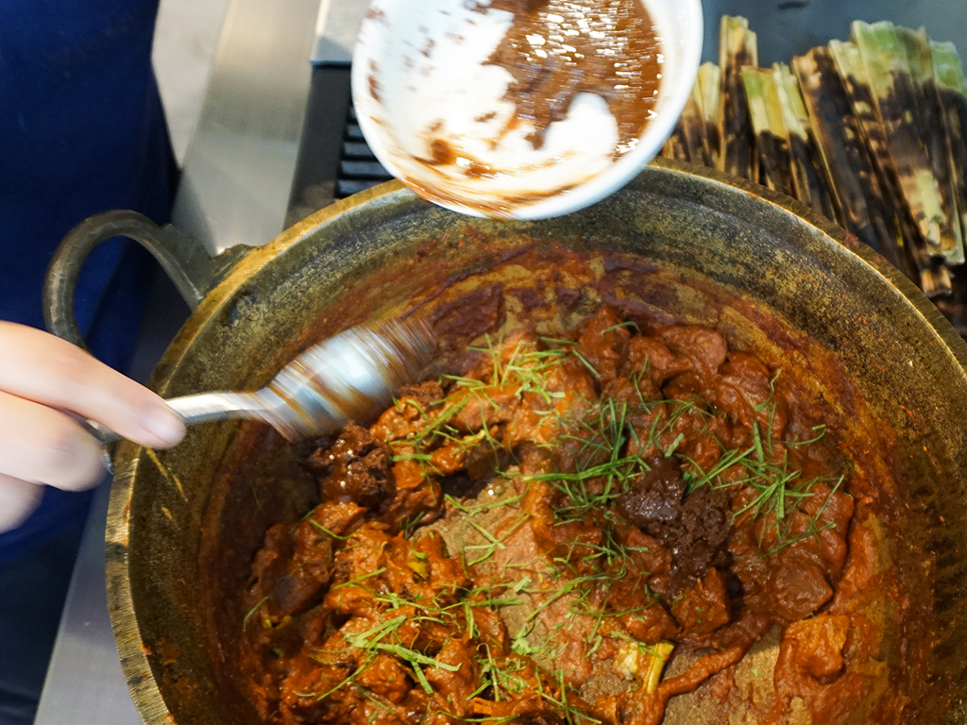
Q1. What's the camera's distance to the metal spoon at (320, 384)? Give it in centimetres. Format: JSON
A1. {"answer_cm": 37.3}

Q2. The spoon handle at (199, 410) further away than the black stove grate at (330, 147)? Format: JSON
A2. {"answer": false}

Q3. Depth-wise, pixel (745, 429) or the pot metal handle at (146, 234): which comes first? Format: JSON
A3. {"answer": "pot metal handle at (146, 234)"}

